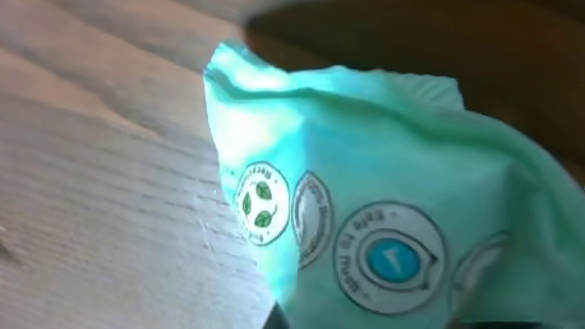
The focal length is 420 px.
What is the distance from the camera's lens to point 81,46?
108 millimetres

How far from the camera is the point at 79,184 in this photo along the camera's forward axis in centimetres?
12.9

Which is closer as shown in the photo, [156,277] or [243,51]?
[243,51]

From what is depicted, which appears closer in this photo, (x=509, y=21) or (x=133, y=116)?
(x=509, y=21)

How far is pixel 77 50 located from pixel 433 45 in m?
0.086

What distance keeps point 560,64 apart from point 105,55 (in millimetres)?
102

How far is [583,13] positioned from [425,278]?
56mm

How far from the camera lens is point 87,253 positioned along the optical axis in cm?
14.2

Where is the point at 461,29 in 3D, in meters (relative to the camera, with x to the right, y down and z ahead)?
(0.033, -0.026, 0.078)

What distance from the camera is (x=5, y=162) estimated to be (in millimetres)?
135

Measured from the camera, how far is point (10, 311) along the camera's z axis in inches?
6.75

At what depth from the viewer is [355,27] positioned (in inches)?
3.33

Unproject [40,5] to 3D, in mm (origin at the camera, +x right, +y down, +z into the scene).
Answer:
(-60, -38, 107)

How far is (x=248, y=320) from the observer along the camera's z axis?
133mm

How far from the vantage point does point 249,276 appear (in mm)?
124

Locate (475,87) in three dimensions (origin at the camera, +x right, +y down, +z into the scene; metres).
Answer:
(0.038, -0.016, 0.081)

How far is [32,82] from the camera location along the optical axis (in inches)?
4.64

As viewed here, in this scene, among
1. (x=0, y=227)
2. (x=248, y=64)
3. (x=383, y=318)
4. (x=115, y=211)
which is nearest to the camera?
(x=383, y=318)

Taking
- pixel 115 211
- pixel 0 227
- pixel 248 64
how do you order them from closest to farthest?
pixel 248 64
pixel 115 211
pixel 0 227

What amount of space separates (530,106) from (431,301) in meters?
0.046

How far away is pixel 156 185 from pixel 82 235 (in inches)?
1.52

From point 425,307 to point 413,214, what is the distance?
0.015 meters

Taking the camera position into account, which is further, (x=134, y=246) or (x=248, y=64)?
(x=134, y=246)
